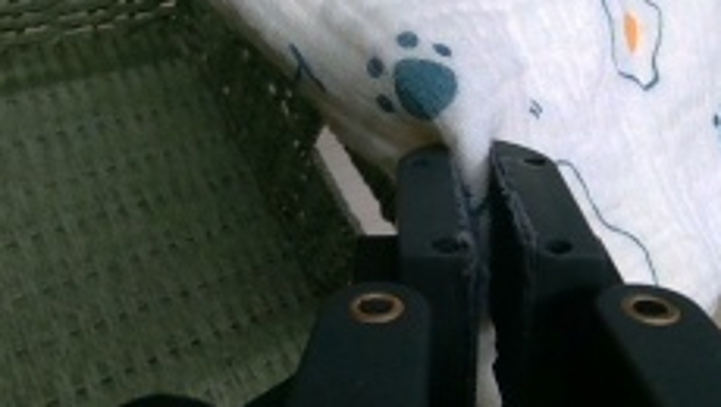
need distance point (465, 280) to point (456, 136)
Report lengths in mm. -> It's about 41 mm.
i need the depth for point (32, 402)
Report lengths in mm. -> It's 294 mm away.
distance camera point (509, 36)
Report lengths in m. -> I'd estimate 0.141 m.
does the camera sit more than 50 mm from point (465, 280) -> yes
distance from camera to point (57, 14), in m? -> Point (57, 14) sits about 0.368 m away.
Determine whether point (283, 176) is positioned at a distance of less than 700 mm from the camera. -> yes
